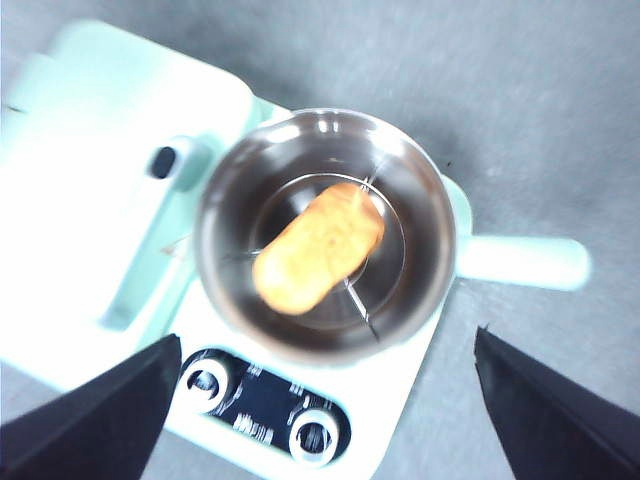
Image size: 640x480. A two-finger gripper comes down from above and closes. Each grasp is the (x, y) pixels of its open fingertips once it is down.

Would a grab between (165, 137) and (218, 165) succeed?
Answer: No

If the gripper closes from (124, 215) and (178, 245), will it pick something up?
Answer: Yes

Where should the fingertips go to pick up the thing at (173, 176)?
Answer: [[104, 231], [180, 266]]

